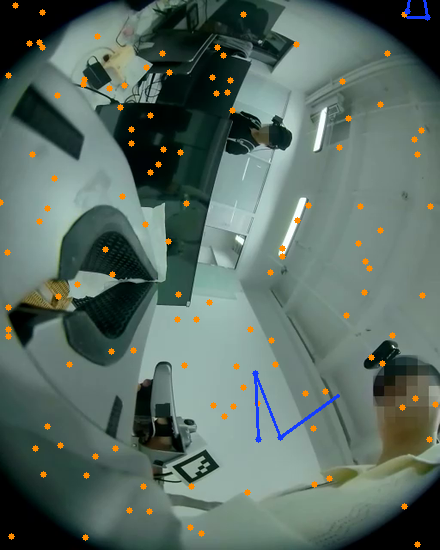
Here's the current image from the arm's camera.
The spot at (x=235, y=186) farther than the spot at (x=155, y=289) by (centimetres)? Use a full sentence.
The distance from the camera to the spot at (x=235, y=186) exceeds that to the spot at (x=155, y=289) by 218.1 cm.
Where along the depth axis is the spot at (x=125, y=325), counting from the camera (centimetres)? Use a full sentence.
The depth of the spot at (x=125, y=325) is 6.0 cm.
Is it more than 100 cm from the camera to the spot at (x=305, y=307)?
Yes.
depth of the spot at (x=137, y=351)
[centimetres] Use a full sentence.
Relative to the camera, the spot at (x=137, y=351) sits at a depth of 6.3 cm.
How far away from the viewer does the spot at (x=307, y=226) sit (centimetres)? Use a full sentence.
The spot at (x=307, y=226) lies at roughly 249.7 cm from the camera.
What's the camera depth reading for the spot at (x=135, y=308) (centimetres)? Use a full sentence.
The image puts the spot at (x=135, y=308) at a depth of 7.4 cm.
